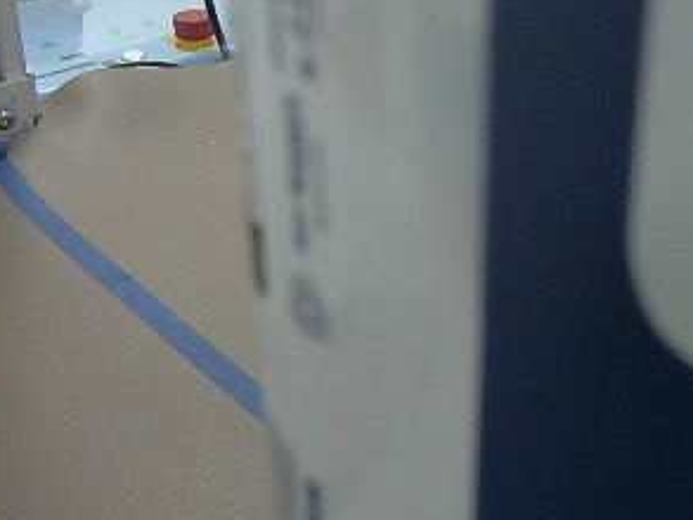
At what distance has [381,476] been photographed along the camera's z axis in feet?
0.390

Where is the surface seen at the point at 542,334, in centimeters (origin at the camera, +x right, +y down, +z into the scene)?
(1.8, 0.7, 10.1)

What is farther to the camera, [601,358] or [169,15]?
[169,15]

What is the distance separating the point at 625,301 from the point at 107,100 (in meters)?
0.468

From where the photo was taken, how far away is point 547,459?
0.104m

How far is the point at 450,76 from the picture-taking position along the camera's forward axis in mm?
98

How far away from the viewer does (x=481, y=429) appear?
0.348 feet

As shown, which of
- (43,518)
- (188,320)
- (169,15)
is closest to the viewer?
(43,518)

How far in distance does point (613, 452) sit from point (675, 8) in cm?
4.3

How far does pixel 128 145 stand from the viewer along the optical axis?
0.500m

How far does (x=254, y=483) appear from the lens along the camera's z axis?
315mm

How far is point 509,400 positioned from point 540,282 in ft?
0.040

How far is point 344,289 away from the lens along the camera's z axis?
4.69 inches

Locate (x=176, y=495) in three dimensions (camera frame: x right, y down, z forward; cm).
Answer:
(-4.5, 6.4, 31.3)

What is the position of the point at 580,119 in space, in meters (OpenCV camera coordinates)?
(0.020, -0.012, 0.094)

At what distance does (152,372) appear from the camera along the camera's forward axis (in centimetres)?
36.0

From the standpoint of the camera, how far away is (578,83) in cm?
9.3

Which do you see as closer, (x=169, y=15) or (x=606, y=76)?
(x=606, y=76)

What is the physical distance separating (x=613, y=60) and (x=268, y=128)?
0.057 meters

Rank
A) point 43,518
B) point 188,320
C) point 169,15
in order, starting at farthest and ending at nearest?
point 169,15
point 188,320
point 43,518

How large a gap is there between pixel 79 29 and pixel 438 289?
779 mm

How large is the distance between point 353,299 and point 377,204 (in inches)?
0.50

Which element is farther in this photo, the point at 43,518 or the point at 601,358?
the point at 43,518
